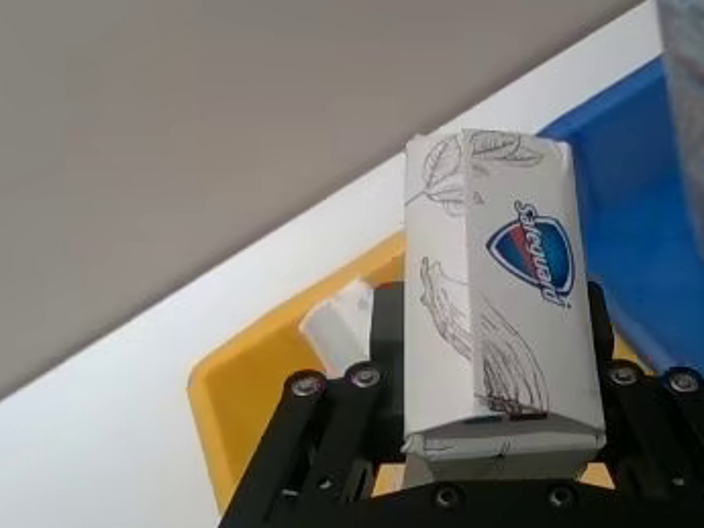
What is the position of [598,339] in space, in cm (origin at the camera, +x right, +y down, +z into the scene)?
(4.7, 1.4, 14.9)

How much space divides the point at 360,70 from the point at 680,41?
0.27 m

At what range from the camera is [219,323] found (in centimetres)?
52.0

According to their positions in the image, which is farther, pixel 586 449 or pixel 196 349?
pixel 196 349

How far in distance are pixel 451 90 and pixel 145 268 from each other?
0.24 meters

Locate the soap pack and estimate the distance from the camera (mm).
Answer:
(496, 296), 140 mm

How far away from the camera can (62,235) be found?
1.676 feet

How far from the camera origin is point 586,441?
0.445ft

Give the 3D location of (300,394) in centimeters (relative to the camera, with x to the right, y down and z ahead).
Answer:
(-0.9, 2.3, 14.9)

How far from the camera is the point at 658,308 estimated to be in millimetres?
388

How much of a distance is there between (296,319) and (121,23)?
7.89 inches

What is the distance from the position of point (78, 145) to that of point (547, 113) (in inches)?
11.68

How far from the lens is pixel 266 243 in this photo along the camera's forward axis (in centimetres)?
55.7

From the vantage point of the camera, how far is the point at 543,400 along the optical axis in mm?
133

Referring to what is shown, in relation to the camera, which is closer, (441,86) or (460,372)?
(460,372)

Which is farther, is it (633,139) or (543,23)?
(543,23)

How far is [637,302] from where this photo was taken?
396 mm

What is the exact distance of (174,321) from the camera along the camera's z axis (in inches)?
21.23
